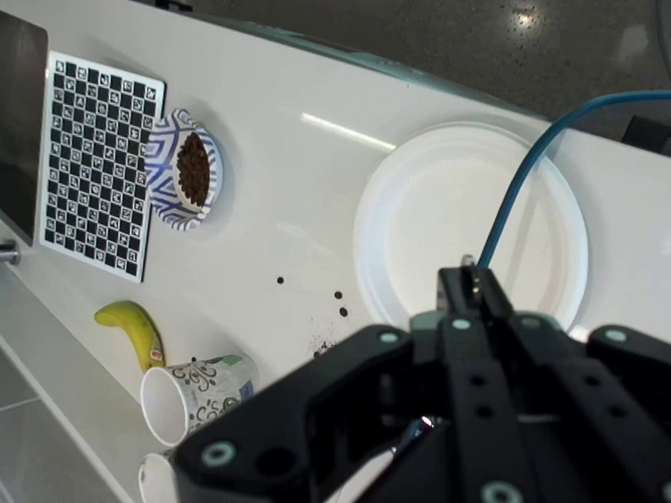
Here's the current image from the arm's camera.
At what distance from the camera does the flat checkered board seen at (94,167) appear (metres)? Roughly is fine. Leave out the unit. 0.80
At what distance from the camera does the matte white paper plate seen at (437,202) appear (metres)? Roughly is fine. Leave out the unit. 0.47
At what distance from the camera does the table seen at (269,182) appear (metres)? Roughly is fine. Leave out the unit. 0.61
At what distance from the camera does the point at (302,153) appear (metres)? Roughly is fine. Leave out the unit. 0.58
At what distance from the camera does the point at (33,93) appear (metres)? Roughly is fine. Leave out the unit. 1.03
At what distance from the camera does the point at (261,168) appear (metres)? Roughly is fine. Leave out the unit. 0.62
